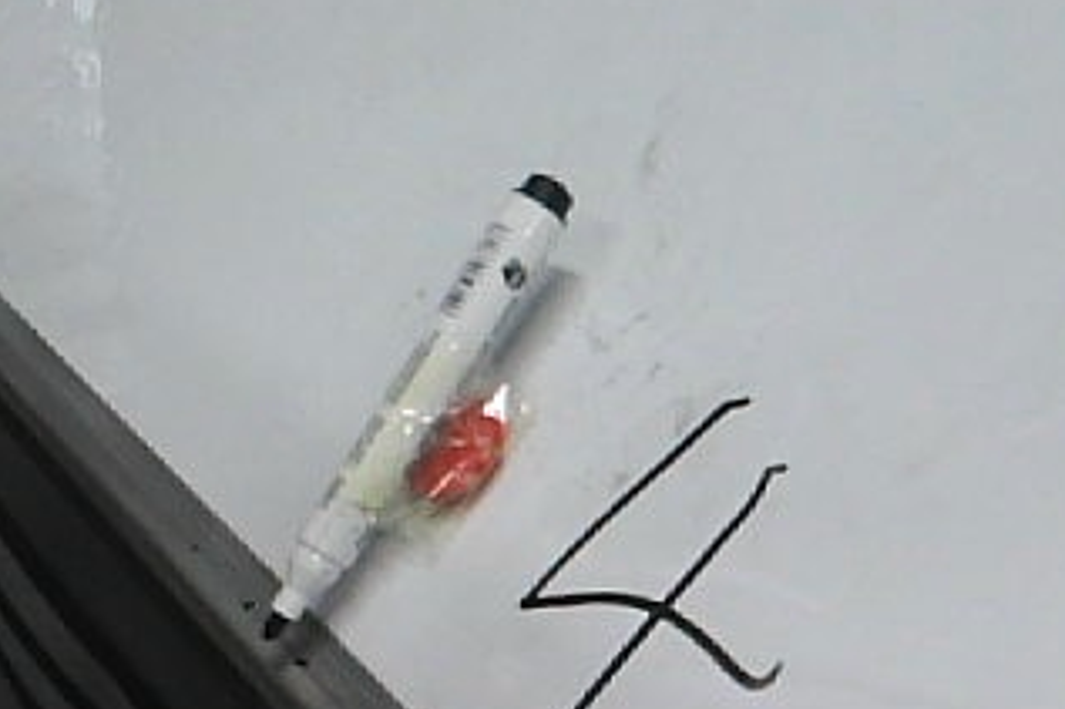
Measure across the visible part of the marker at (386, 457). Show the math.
Physical size ≈ 13.1 cm
Opposite edges: (274, 637), (557, 184)
Size in the image = √((557 − 274)² + (637 − 184)²) = 534 px
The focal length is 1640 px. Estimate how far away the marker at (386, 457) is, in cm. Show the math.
Depth = focal length × physical size / size in the image = 1640 × 13.1 / 534 = 40.2 cm
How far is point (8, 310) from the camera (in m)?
0.569
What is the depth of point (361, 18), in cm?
51.9
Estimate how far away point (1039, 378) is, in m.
0.324
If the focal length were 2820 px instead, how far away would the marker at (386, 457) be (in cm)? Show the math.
Depth = focal length × physical size / size in the image = 2820 × 13.1 / 534 = 69.2 cm
